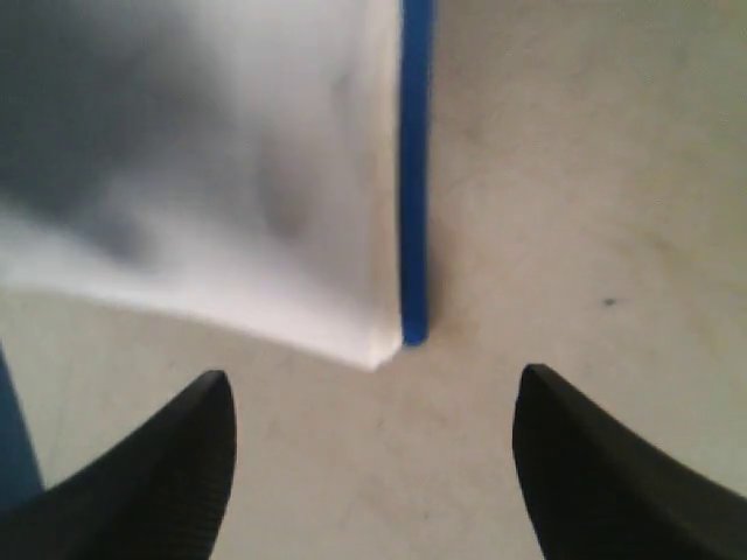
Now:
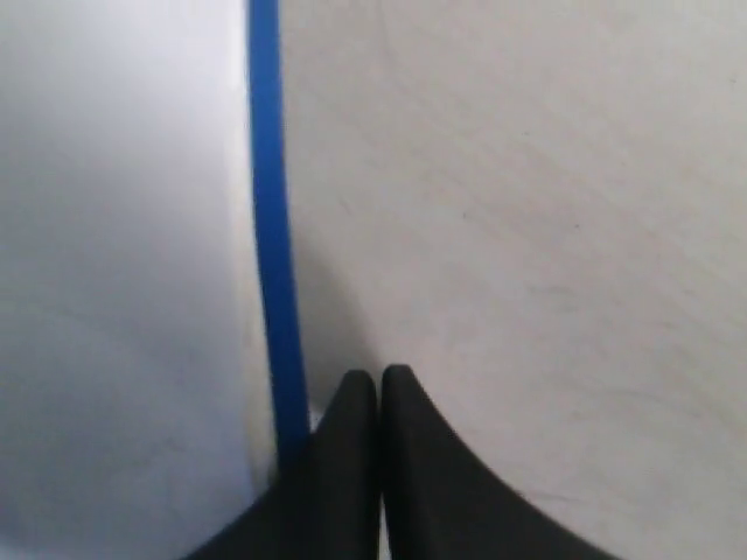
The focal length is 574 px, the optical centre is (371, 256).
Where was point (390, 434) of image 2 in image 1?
on the gripper
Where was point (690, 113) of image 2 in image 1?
out of view
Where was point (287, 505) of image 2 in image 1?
on the gripper
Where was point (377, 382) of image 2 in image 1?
on the gripper
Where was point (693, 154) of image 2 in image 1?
out of view
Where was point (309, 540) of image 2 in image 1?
on the gripper
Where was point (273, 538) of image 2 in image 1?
on the gripper
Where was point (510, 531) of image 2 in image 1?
on the gripper
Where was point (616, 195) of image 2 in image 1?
out of view
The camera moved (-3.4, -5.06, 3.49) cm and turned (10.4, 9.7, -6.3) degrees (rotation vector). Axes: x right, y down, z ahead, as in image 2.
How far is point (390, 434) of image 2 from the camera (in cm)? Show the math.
In image 1: it moves with the camera, so can't triangulate
Depth by eye ~ 9.1 cm
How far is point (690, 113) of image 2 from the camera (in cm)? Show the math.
In image 1: out of view, so can't triangulate
Depth by eye ~ 10.9 cm
